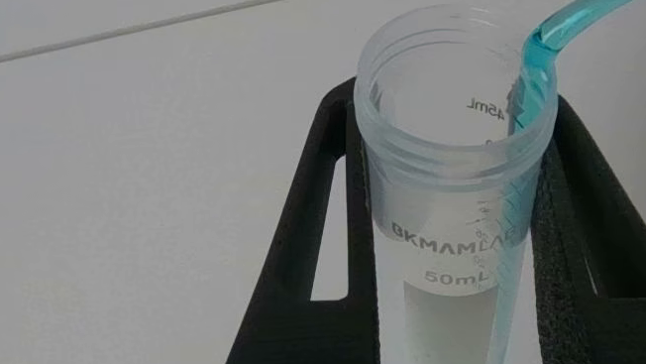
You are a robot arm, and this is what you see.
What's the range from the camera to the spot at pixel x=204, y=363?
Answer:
358mm.
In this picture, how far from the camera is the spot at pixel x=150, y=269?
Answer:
382mm.
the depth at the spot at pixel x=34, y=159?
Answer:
422mm.
